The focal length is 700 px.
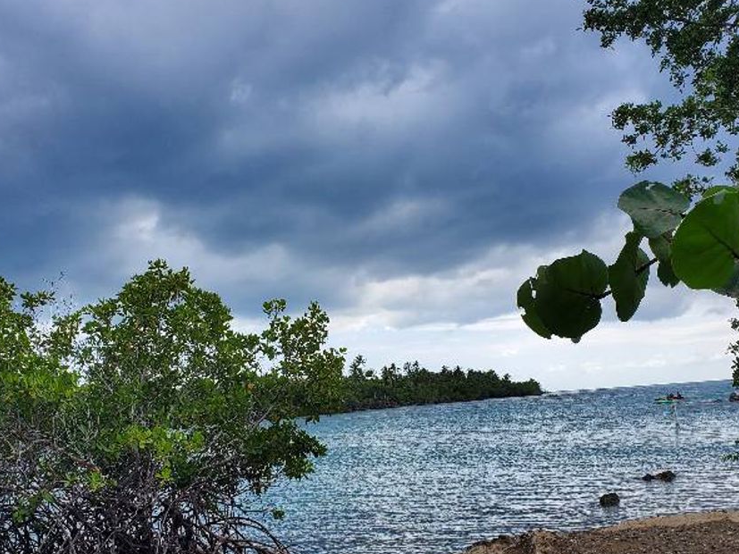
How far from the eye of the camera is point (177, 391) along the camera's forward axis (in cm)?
1704

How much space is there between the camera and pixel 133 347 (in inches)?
668

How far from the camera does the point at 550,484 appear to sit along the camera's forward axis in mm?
32557

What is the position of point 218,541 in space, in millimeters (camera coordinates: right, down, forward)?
(-3914, 6848, 17742)

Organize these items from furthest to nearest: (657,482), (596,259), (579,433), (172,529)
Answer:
(579,433), (657,482), (172,529), (596,259)

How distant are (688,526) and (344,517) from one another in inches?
545

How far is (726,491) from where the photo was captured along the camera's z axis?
26233 mm

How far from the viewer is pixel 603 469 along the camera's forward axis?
37.4 meters

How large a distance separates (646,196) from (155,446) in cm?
1412

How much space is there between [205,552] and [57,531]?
359cm

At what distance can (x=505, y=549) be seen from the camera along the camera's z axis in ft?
53.5

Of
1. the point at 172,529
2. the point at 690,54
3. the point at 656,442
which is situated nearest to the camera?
the point at 690,54

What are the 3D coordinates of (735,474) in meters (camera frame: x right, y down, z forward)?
(16.39, 8.88, 31.07)

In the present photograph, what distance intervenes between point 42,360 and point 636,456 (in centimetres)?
3781

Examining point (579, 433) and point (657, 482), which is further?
point (579, 433)

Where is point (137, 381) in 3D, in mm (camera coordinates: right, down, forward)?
(-5656, 2547, 16905)

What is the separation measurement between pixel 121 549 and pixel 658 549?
483 inches

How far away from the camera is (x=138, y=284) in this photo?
55.7 ft

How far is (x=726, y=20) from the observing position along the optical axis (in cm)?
1405

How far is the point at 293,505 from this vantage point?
3198 centimetres

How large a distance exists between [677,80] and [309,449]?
12.2 meters

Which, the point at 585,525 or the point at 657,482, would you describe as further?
the point at 657,482

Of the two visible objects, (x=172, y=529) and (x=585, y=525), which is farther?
(x=585, y=525)
